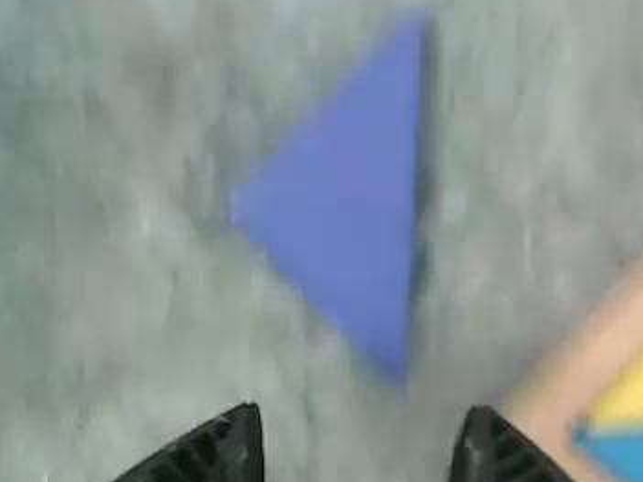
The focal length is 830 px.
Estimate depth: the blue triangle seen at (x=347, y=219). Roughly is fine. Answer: It's about 17 cm away.
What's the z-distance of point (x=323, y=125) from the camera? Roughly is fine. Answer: About 17 cm from the camera.
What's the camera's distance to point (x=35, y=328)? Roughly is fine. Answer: The depth is 17 cm.
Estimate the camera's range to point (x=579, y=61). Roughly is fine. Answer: 17 cm, roughly.
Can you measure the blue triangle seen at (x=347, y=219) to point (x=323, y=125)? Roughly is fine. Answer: About 2 cm.
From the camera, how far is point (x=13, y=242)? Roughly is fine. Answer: About 17 cm.
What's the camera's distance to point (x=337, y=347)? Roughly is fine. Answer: Around 18 cm.
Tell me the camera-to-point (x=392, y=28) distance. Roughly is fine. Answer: Its depth is about 17 cm.
